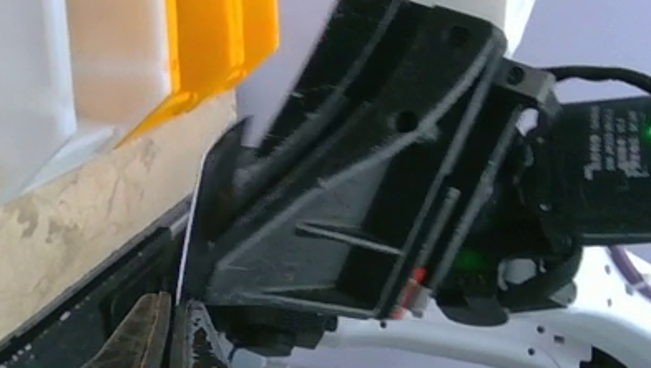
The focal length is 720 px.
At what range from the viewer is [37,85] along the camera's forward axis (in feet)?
1.057

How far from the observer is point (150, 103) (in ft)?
1.400

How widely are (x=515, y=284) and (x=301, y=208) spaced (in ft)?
0.595

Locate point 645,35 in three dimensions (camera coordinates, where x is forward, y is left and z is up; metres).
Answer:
(0.725, -0.295, 0.139)

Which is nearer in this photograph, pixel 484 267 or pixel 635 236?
pixel 635 236

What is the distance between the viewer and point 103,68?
430 mm

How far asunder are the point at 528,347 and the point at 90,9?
385 millimetres

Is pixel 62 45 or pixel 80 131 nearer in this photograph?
pixel 62 45

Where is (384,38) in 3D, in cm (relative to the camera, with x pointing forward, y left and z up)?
(23.6, -1.8, 4.7)

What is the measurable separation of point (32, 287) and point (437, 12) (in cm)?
32.0

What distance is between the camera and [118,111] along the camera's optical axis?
1.424 feet

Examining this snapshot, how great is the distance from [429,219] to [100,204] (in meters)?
0.336

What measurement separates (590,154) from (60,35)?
230 millimetres

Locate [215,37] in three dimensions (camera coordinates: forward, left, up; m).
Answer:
(0.533, 0.085, 0.111)

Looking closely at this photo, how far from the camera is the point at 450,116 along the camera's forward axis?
233 mm

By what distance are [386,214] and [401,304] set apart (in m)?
0.031

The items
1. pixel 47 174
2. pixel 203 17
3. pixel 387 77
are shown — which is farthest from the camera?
pixel 203 17

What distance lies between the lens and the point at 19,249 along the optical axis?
0.414 metres

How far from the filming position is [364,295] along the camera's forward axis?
0.235m

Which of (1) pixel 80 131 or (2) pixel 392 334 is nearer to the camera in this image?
(1) pixel 80 131

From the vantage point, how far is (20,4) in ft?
1.030

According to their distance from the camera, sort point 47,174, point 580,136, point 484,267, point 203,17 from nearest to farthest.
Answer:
point 580,136 → point 484,267 → point 47,174 → point 203,17

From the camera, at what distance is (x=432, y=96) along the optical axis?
0.723ft
